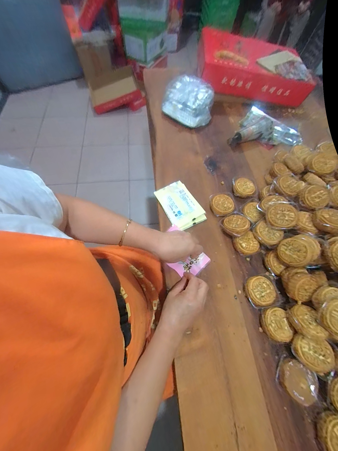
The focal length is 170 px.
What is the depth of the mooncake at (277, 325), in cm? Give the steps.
Edge pixels: (277, 307), (277, 342)
Actual size ≈ 8.2 cm
Size in the image = 342 - 307 = 35 px
Depth = focal length * actual size / size in the image = 170 * 8.2 / 35 = 39.8 cm
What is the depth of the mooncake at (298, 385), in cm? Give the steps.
Edge pixels: (278, 366), (317, 396)
Actual size ≈ 10.1 cm
Size in the image = sqrt((317 - 278)^2 + (396 - 366)^2) = 49 px
Depth = focal length * actual size / size in the image = 170 * 10.1 / 49 = 35.0 cm
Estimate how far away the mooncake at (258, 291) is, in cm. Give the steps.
Edge pixels: (244, 291), (276, 291)
Actual size ≈ 8.0 cm
Size in the image = 276 - 244 = 32 px
Depth = focal length * actual size / size in the image = 170 * 8.0 / 32 = 42.5 cm
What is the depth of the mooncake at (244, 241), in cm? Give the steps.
Edge pixels: (236, 250), (256, 239)
Actual size ≈ 6.4 cm
Size in the image = sqrt((256 - 236)^2 + (250 - 239)^2) = 23 px
Depth = focal length * actual size / size in the image = 170 * 6.4 / 23 = 47.3 cm
